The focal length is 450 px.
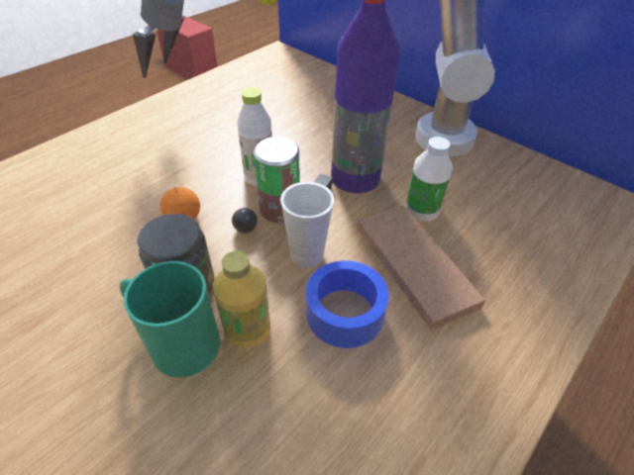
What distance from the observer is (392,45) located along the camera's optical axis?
23.78 inches

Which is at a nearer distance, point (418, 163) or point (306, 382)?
point (306, 382)

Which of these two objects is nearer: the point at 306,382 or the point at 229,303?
the point at 229,303

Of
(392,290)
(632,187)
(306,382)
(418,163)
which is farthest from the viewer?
(632,187)

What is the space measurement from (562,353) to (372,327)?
245 millimetres

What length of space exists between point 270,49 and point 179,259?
78.2cm

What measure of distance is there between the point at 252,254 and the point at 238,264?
18.6 cm

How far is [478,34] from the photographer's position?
2.312ft

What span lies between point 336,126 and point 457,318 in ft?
1.11

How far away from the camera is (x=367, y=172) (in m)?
0.74

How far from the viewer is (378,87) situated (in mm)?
628

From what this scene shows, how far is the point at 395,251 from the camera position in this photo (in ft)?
2.14

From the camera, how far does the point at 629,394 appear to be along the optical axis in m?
1.28

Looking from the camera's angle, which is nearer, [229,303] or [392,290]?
[229,303]

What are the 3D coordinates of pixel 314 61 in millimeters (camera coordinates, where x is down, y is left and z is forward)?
(-429, 6, 1097)

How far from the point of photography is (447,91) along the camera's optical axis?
2.477 feet

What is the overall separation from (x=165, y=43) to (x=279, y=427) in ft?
2.26

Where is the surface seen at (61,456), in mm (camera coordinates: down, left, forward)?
(231, 269, 474)

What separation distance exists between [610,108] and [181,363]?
77.6 centimetres

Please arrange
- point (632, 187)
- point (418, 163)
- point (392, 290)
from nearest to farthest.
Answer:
point (392, 290) → point (418, 163) → point (632, 187)

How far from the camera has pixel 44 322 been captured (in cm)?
58.5

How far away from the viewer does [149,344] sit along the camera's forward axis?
1.603ft

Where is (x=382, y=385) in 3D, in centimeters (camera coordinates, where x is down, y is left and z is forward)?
(17.6, -7.8, 53.4)
